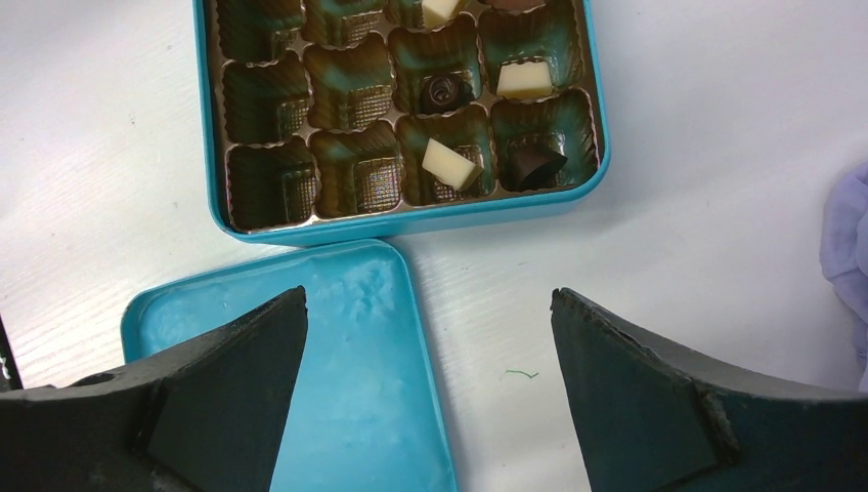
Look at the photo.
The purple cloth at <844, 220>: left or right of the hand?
right
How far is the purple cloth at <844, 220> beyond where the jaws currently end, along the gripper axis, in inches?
2.2 in
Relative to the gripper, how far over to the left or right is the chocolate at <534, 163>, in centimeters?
right by 4.9 cm
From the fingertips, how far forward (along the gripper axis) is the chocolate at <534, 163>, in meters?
0.078 m
